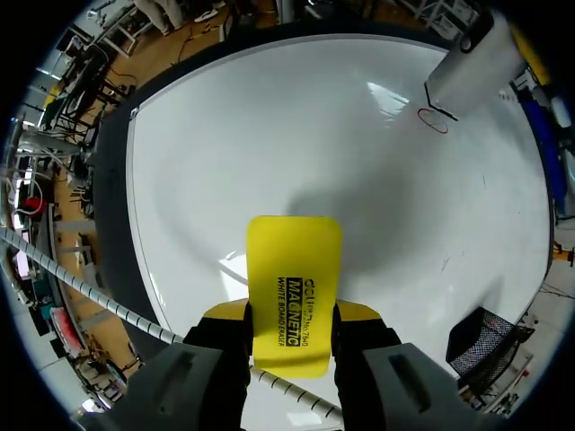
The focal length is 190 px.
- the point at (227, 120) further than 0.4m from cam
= no
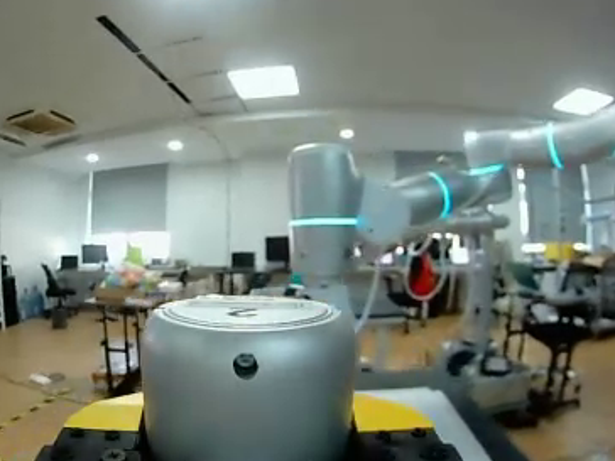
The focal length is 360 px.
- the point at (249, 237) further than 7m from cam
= no
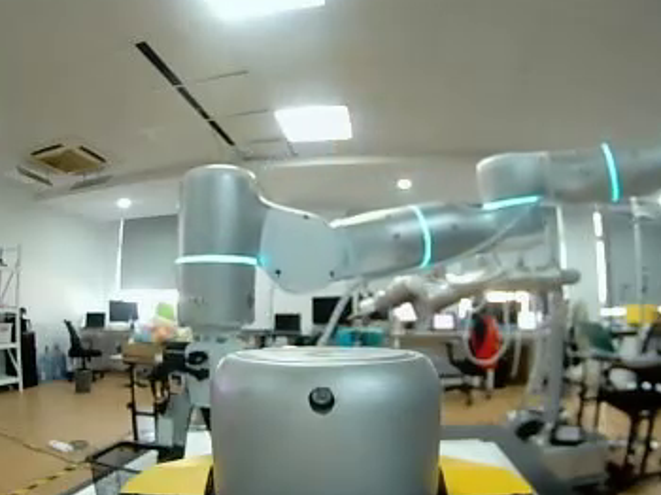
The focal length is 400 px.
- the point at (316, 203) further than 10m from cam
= no
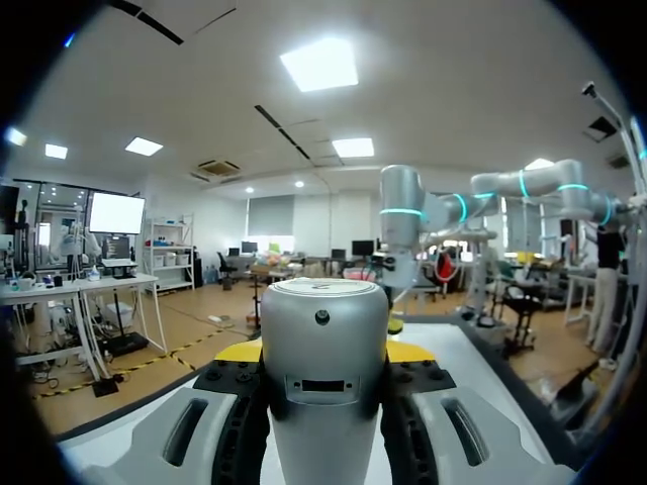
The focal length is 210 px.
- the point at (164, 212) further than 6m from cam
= no
